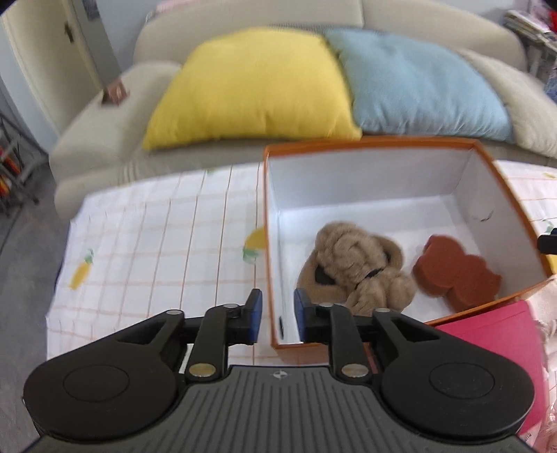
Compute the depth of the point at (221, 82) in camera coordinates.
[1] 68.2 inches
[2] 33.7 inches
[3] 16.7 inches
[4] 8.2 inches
3

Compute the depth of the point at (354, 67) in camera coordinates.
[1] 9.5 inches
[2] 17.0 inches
2

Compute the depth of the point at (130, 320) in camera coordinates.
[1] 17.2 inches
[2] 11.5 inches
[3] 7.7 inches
2

